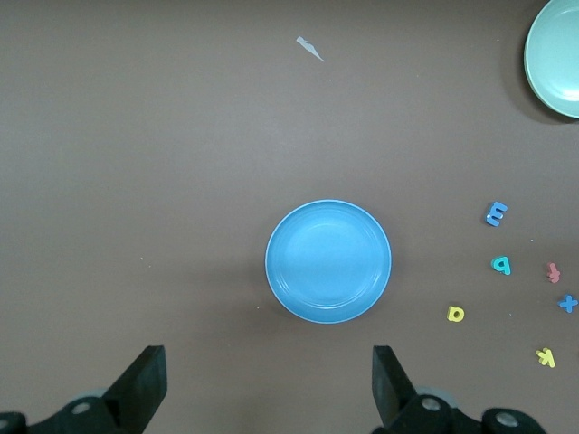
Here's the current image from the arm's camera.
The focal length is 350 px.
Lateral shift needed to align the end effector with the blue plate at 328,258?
68 mm right
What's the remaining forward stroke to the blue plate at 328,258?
400 mm
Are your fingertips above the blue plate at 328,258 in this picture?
no
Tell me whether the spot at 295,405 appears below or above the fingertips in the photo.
below
